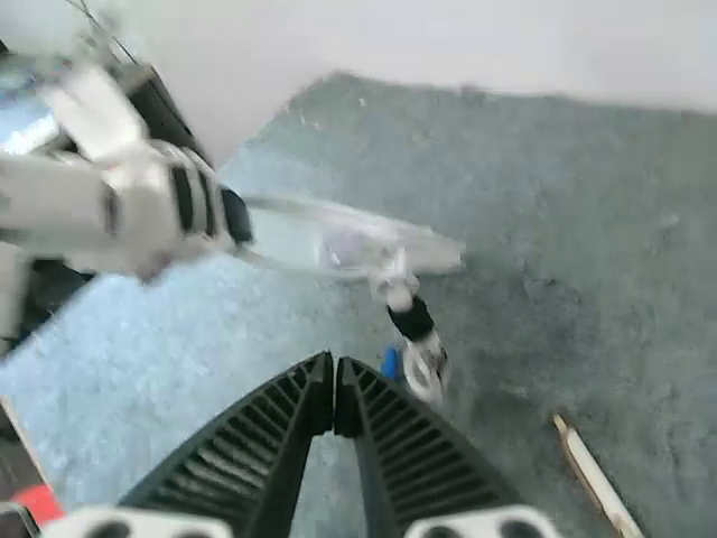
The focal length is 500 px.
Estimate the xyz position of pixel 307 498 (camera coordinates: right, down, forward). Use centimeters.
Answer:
(-4.4, 16.2, 35.9)

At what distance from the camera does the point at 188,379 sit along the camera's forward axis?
46.5 cm

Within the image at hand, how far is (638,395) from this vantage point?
0.316 meters

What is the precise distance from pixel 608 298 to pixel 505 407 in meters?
0.108

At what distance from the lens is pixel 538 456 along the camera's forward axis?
0.318 metres

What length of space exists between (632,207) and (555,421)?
185mm

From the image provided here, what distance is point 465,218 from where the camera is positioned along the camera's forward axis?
461mm

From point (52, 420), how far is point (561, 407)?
48.1cm

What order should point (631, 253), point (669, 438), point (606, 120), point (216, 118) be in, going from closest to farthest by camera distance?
1. point (669, 438)
2. point (631, 253)
3. point (606, 120)
4. point (216, 118)

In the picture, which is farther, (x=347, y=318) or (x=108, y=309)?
(x=108, y=309)

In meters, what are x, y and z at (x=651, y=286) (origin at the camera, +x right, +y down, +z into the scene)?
(0.197, 0.012, 0.355)

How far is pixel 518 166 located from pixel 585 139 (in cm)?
6.3

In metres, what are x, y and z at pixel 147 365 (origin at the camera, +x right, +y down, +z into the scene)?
(-0.218, 0.094, 0.498)

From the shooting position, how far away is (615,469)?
29.7 cm

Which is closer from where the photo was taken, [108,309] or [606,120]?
[606,120]

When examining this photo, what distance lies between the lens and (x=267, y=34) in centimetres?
76.3

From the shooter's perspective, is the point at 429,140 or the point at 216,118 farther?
the point at 216,118

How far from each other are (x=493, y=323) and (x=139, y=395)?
0.334m

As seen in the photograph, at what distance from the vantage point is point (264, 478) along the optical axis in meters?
0.088

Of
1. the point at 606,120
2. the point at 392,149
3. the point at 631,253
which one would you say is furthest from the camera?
the point at 392,149

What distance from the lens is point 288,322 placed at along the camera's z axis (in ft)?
1.513

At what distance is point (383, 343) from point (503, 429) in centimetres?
11.7

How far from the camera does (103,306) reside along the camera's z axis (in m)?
0.587
